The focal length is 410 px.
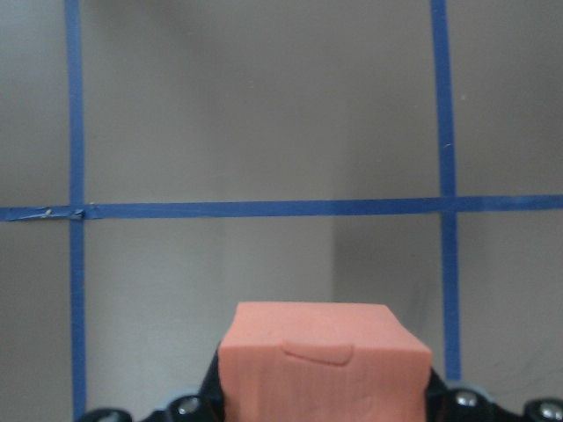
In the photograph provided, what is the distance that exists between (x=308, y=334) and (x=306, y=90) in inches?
7.11

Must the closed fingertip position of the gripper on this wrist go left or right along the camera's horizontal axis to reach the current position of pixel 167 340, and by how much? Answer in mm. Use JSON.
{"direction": "left", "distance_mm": 88}

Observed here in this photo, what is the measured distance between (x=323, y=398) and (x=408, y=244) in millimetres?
161

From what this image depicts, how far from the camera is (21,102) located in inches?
10.93

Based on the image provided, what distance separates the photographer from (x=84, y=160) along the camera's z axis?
27.4 centimetres

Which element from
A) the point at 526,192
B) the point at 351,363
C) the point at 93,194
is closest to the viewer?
the point at 351,363

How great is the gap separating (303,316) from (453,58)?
20.1 centimetres

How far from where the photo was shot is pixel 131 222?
0.889 ft

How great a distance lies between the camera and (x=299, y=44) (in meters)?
0.264

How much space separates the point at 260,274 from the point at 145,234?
0.266ft

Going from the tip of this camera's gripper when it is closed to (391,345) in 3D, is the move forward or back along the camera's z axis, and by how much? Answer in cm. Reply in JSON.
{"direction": "back", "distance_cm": 4.2}

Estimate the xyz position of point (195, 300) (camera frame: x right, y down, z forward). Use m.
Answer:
(-0.057, 0.058, 0.267)

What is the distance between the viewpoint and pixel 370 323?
141mm

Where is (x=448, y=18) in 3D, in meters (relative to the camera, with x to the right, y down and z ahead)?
(0.104, -0.122, 0.257)

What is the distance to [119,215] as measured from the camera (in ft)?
0.891

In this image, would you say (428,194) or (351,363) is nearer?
(351,363)

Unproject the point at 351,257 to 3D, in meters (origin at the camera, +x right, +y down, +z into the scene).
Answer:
(0.044, 0.029, 0.260)

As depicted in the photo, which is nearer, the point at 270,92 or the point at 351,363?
the point at 351,363

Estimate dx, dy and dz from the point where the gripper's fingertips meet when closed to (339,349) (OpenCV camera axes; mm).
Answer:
(4, -19, -44)

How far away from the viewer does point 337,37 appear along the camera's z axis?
26.3 cm

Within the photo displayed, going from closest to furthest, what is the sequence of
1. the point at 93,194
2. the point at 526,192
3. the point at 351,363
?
the point at 351,363 → the point at 526,192 → the point at 93,194

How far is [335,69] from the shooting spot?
26.2cm

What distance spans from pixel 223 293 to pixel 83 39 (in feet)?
0.641

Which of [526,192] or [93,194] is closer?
[526,192]

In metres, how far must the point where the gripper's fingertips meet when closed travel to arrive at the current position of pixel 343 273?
0.105

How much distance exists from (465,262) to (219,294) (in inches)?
6.19

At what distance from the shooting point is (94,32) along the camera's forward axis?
10.81 inches
